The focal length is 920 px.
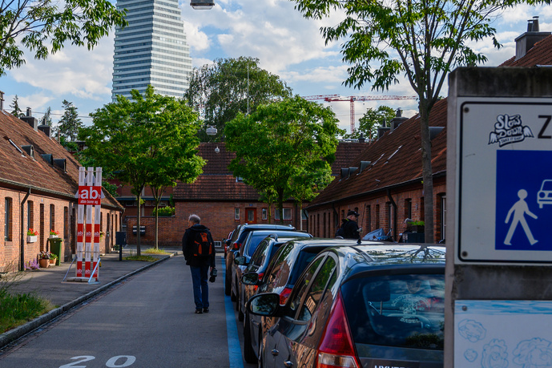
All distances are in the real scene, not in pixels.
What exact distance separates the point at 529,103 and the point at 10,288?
18.4 metres

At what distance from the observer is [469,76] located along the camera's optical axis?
358 cm

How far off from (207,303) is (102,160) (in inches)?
1124

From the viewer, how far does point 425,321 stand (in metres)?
4.49

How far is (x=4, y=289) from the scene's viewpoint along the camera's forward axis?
15332 mm

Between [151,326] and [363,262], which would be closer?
[363,262]

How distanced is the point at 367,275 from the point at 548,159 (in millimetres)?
1355

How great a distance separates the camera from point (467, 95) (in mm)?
3592

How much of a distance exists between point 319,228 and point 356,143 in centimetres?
1500

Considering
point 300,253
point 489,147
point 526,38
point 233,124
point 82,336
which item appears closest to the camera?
point 489,147

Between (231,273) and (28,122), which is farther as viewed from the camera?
(28,122)

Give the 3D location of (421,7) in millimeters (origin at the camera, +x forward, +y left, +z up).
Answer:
(13755, -2132, 2607)

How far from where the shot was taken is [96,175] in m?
24.2

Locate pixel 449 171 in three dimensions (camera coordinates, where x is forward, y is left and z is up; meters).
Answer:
(3.65, -0.66, 0.05)

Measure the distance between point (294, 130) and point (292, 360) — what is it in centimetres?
4385

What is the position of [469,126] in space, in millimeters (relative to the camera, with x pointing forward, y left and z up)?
(3582, -726, 222)

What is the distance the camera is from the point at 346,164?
67648 millimetres

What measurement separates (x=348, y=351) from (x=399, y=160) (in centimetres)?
3151

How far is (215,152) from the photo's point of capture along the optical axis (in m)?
71.3

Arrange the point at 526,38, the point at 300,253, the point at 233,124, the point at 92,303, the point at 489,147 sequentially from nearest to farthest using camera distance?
the point at 489,147, the point at 300,253, the point at 92,303, the point at 526,38, the point at 233,124

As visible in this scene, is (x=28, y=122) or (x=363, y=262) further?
(x=28, y=122)

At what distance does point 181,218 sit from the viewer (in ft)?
225

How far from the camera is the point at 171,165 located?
146ft
